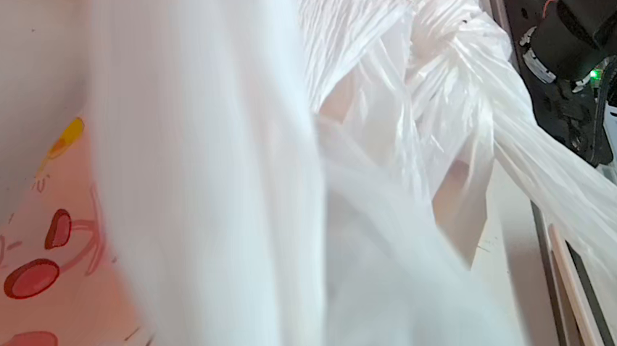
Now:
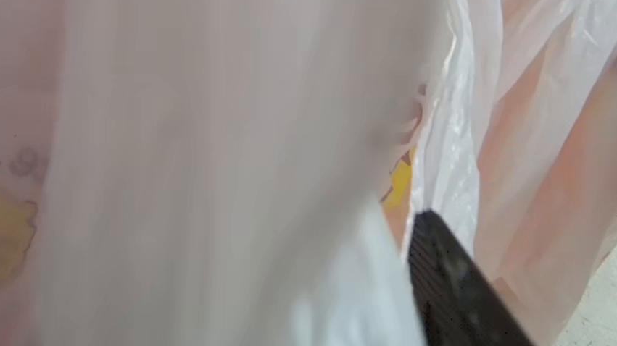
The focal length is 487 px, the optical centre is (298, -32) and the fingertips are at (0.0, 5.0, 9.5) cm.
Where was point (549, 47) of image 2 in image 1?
[398, 151]
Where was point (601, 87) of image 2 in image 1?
[443, 191]
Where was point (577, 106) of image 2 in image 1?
[425, 208]
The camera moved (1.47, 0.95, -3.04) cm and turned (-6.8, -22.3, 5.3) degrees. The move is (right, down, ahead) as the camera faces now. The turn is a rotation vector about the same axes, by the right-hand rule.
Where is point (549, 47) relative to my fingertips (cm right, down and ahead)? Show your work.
In image 1: (398, 151)
Lens distortion: small
Corrected for the turn = (398, 151) rotated by (6.8, 22.3, -5.3) degrees = (634, 93)
Shift in x = 634 - 549 = 85 px
Pixels from centre = 634 - 298 = 336 px
Depth = (focal length * move right - pixels from centre * move ahead) / shift = (487 * 1.47 - 336 * (-3.04)) / 85 = (715.89 - (-1021.44)) / 85 = 1737.33 / 85 = 20.4 cm
Right of the camera ~ 10.4 cm
Down from the camera ~ 3.1 cm
From the fingertips = (right, down, depth) - fingertips = (10.4, 3.1, 20.4) - (0.0, 5.0, 9.5) = (10.4, -1.9, 10.9) cm
Between the fingers? no
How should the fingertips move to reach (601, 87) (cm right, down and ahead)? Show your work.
In image 1: (443, 191)
Lens distortion: small
Corrected for the turn = (443, 191) rotated by (6.8, 22.3, -5.3) degrees = (699, 140)
Shift in x = 699 - 601 = 98 px
Pixels from centre = 699 - 298 = 401 px
Depth = (focal length * move right - pixels from centre * move ahead) / shift = (487 * 1.47 - 401 * (-3.04)) / 98 = (715.89 - (-1219.04)) / 98 = 1934.93 / 98 = 19.7 cm
Right of the camera ~ 12.2 cm
Down from the camera ~ 4.5 cm
From the fingertips = (right, down, depth) - fingertips = (12.2, 4.5, 19.7) - (0.0, 5.0, 9.5) = (12.2, -0.5, 10.2) cm
Between the fingers? no
